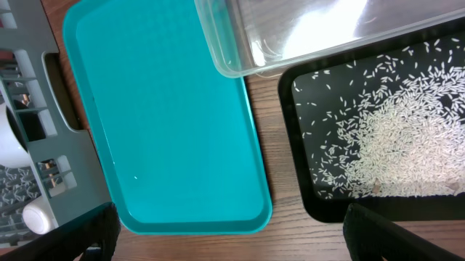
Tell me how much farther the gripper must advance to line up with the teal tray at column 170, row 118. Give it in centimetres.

Around 27.4 cm forward.

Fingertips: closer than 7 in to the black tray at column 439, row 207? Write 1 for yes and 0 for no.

0

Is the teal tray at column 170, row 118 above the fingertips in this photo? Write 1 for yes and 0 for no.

1.

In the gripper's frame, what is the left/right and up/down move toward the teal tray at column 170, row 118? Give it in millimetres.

The gripper should go 97 mm left and 68 mm down.

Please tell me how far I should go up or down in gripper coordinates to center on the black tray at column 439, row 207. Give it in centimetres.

Move 11.2 cm down.

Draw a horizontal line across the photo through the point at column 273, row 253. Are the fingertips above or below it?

In the photo, the fingertips are above the point at column 273, row 253.

